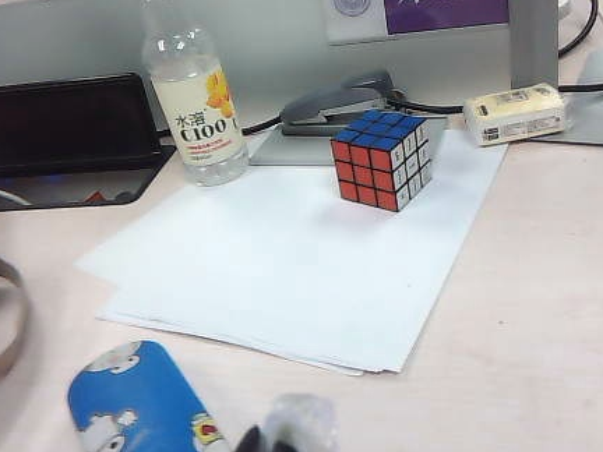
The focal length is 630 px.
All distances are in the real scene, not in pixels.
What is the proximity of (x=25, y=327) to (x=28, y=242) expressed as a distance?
0.413ft

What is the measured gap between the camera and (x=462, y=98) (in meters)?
0.62

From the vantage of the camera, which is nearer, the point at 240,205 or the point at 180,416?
the point at 180,416

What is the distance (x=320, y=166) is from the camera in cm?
58.8

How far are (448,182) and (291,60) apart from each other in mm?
221

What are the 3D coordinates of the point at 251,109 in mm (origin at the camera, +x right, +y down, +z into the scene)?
(-54, -127, 688)

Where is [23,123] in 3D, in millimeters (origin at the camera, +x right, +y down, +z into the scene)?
(-304, -113, 705)

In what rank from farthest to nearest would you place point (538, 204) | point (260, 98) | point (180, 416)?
point (260, 98)
point (538, 204)
point (180, 416)

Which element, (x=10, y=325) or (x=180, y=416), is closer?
(x=180, y=416)

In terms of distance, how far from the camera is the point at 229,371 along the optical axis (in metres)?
0.40

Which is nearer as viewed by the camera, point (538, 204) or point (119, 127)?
point (538, 204)

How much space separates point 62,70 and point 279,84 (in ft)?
0.80

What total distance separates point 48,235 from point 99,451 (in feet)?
1.01

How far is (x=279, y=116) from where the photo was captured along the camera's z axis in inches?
25.37

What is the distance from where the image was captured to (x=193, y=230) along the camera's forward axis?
541mm

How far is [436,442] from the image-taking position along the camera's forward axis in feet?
1.08

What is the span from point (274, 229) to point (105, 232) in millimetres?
158

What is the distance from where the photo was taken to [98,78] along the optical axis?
663 millimetres

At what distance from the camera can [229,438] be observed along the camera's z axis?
0.36 metres

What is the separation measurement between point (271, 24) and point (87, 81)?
205mm

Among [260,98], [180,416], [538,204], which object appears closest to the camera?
[180,416]

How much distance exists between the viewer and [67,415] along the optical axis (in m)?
0.40

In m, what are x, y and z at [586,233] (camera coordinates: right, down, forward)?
(0.198, 0.005, 0.436)
